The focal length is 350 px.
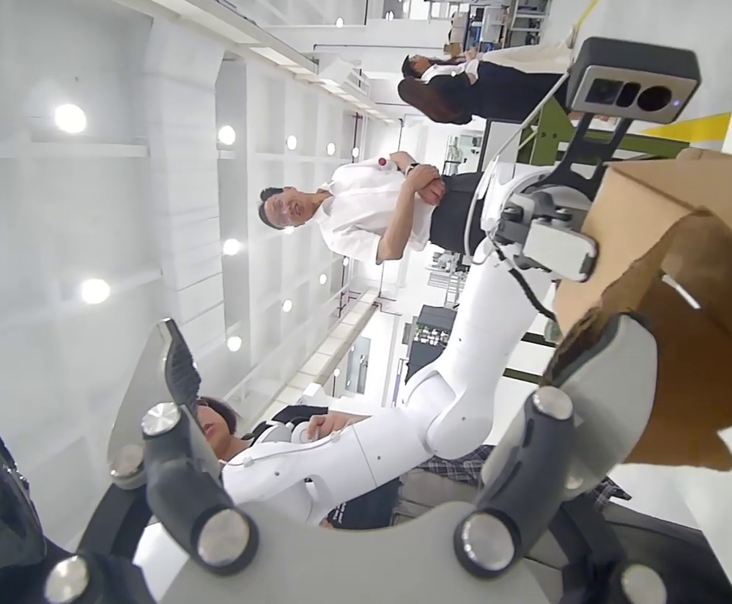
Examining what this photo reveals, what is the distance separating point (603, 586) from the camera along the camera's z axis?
63mm

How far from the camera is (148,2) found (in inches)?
141.39

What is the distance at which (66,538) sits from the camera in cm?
380.6

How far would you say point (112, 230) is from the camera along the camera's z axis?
157.67 inches

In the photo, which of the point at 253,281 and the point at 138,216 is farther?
the point at 253,281

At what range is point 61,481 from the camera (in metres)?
3.756

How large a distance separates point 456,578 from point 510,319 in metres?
0.370

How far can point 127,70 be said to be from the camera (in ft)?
12.615

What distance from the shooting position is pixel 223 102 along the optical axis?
486.1 centimetres

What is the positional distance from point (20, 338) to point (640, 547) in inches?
190.64

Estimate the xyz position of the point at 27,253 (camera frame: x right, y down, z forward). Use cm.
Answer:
(-338.7, -48.6, 328.8)

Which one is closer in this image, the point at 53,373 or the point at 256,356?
the point at 53,373

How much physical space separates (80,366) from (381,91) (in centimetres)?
627.5

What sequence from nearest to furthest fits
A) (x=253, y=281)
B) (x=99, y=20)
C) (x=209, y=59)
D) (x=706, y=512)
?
(x=706, y=512)
(x=99, y=20)
(x=209, y=59)
(x=253, y=281)

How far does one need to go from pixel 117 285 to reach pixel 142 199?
3.642 feet

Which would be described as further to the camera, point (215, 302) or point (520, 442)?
point (215, 302)

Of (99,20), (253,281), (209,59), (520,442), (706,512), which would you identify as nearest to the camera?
(520,442)

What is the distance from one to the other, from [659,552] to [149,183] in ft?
17.560

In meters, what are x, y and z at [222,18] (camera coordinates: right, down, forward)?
(-1.743, -3.405, 3.926)

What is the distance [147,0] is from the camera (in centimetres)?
359.0

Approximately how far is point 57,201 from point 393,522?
458.7cm

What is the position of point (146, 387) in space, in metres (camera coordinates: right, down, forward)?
(-0.058, 0.022, 0.091)

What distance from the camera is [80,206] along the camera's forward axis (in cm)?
366.5
